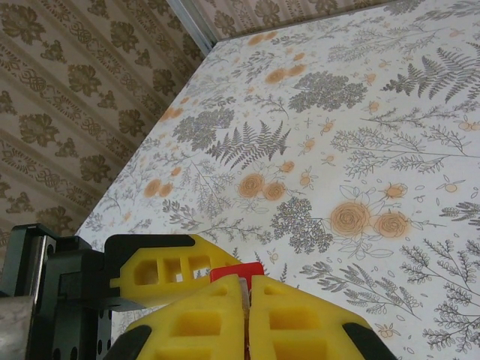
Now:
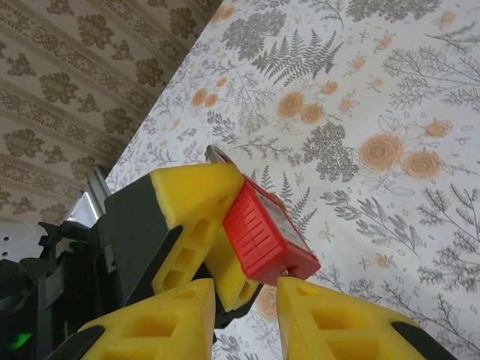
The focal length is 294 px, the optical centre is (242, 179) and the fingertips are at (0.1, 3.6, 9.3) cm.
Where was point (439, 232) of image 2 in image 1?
[430, 288]
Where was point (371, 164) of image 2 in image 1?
[344, 231]
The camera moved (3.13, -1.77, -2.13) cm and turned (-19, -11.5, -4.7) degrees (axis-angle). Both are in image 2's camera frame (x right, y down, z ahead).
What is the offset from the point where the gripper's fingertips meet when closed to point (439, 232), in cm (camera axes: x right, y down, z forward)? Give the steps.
Same point in image 1: (430, 288)
Lens distortion: small
Corrected for the turn = (430, 288) rotated by (19, 11.5, 4.7) degrees = (499, 213)
Shift in x = 499 - 439 = 60 px
Pixels from centre = 499 - 242 = 257 px
Depth = (focal length * move right - pixels from centre * move ahead) / shift = (294 * 3.13 - 257 * (-2.13)) / 60 = (920.22 - (-547.41)) / 60 = 1467.63 / 60 = 24.5 cm
Right of the camera ≈ 16.7 cm
Down from the camera ≈ 4.4 cm
From the fingertips = (right, down, depth) - fingertips = (16.7, 4.4, 24.5) - (0.1, 3.6, 9.3) = (16.6, 0.8, 15.2) cm
Between the fingers? no
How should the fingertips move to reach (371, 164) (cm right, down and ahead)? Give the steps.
Same point in image 1: (344, 231)
Lens distortion: small
Corrected for the turn = (344, 231) rotated by (19, 11.5, 4.7) degrees = (414, 144)
Shift in x = 414 - 371 = 43 px
Pixels from centre = 414 - 242 = 172 px
Depth = (focal length * move right - pixels from centre * move ahead) / shift = (294 * 3.13 - 172 * (-2.13)) / 43 = (920.22 - (-366.36)) / 43 = 1286.58 / 43 = 29.9 cm
Right of the camera ≈ 13.3 cm
Down from the camera ≈ -1.6 cm
From the fingertips = (right, down, depth) - fingertips = (13.3, -1.6, 29.9) - (0.1, 3.6, 9.3) = (13.2, -5.2, 20.6) cm
Between the fingers? no
